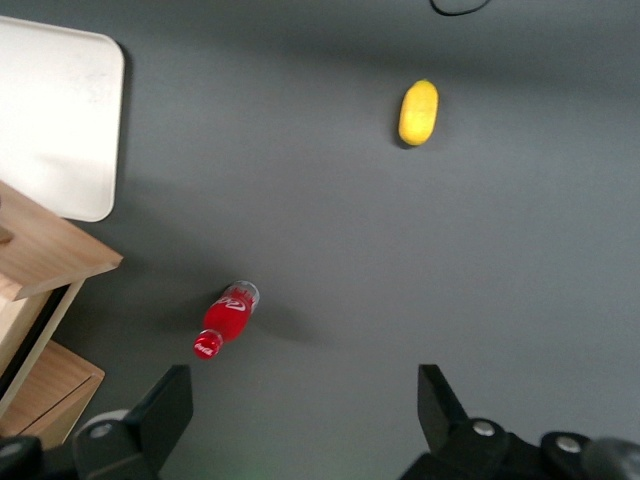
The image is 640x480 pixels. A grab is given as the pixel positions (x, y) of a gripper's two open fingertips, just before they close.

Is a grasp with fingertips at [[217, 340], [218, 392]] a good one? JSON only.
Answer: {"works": false, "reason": "finger_hits_object"}

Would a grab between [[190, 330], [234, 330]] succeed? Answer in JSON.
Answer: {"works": true}

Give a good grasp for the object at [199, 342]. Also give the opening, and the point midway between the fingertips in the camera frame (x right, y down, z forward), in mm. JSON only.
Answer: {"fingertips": [[194, 325], [230, 347]], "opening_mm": 50, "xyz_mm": [-133, 115, 458]}

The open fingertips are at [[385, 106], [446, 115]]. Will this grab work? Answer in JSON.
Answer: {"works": true}

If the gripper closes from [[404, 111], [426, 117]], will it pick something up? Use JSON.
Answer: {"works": false, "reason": "too_narrow"}

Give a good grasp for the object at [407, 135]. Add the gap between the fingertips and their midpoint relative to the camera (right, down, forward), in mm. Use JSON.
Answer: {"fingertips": [[393, 109], [437, 119]], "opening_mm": 65, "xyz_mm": [128, -178, 544]}

